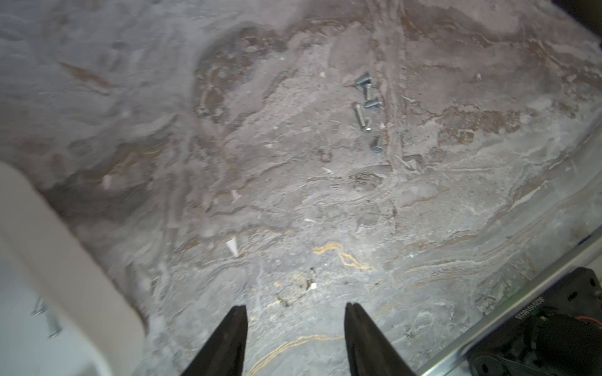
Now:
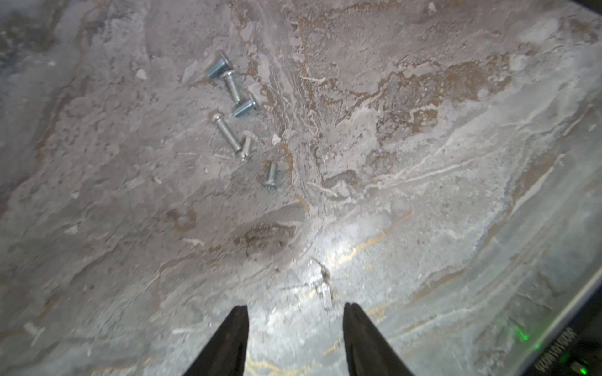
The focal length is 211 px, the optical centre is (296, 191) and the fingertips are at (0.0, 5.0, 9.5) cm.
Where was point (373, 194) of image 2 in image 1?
[430, 172]
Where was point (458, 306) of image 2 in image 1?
[470, 258]
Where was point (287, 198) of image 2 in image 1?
[382, 160]
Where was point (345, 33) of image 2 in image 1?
[429, 78]
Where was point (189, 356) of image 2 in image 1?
[311, 237]
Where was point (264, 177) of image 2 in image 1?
[372, 145]
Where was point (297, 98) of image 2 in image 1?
[398, 107]
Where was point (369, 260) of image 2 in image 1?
[421, 211]
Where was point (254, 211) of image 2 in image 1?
[363, 163]
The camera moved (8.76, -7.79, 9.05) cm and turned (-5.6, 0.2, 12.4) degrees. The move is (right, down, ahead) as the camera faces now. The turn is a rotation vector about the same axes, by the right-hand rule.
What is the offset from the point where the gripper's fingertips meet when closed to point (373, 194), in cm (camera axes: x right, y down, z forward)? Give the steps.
In image 1: (430, 172)
Lens distortion: small
Corrected for the turn = (430, 172) rotated by (5.6, -0.2, -12.4) degrees = (422, 122)
Shift in y = 122 − 194 = -72 px
Pixels from centre = 122 − 191 = -69 px
Depth = (focal length × move down − pixels from centre × move ahead) ÷ shift = (211 × (-7.79) − (-69) × 9.05) ÷ (-72) = (-1643.69 − (-624.45)) ÷ (-72) = -1019.24 ÷ (-72) = 14.2 cm
Right of the camera = (x − centre x) × depth ÷ focal length = (373 − 296) × 14.2 ÷ 211 = 5.2 cm
Down from the camera = (y − centre y) × depth ÷ focal length = (194 − 191) × 14.2 ÷ 211 = 0.2 cm
From the fingertips = (right, down, depth) − fingertips = (5.2, 0.2, 14.2) − (0.0, 5.0, 9.5) = (5.2, -4.8, 4.7) cm
Between the fingers? no
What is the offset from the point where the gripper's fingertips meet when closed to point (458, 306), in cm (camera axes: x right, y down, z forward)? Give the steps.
In image 1: (470, 258)
Lens distortion: small
Corrected for the turn = (470, 258) rotated by (5.6, -0.2, -12.4) degrees = (474, 198)
Shift in y = 198 − 306 = -108 px
Pixels from centre = 198 − 191 = 7 px
Depth = (focal length × move down − pixels from centre × move ahead) ÷ shift = (211 × (-7.79) − 7 × 9.05) ÷ (-108) = (-1643.69 − 63.35) ÷ (-108) = -1707.04 ÷ (-108) = 15.8 cm
Right of the camera ≈ 12.3 cm
Down from the camera ≈ 8.1 cm
From the fingertips = (right, down, depth) − fingertips = (12.3, 8.1, 15.8) − (0.0, 5.0, 9.5) = (12.3, 3.1, 6.3) cm
Between the fingers? no
